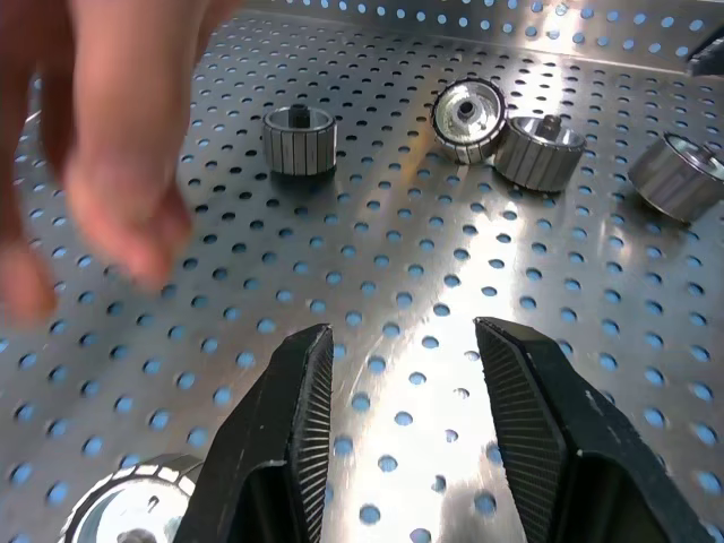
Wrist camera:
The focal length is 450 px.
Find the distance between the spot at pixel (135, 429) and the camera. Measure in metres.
0.147 m

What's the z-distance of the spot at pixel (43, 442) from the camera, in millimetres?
145 mm

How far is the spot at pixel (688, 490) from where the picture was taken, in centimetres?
13.4 cm

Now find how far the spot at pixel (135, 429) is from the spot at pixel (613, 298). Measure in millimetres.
189 mm

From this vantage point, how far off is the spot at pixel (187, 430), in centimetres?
14.7 cm

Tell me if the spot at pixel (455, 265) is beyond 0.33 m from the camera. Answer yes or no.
no

